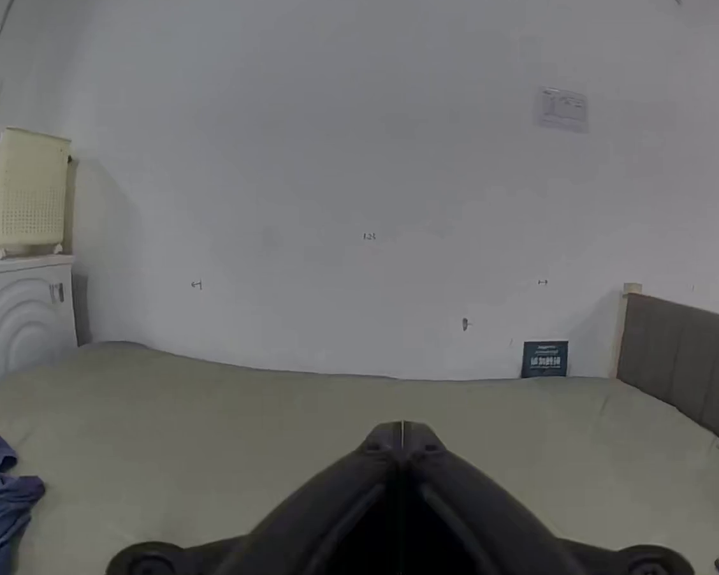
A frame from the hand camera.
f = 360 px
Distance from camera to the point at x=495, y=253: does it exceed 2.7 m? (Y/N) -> N
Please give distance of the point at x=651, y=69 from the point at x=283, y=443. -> Around 1.830 m.
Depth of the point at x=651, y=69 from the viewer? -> Somewhere near 0.962 m.
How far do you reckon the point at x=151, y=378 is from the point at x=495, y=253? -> Around 1.193 m.
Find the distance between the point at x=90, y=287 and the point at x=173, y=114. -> approx 0.825 m
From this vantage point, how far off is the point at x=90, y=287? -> Approximately 1.353 m.
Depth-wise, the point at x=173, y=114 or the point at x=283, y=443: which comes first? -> the point at x=283, y=443
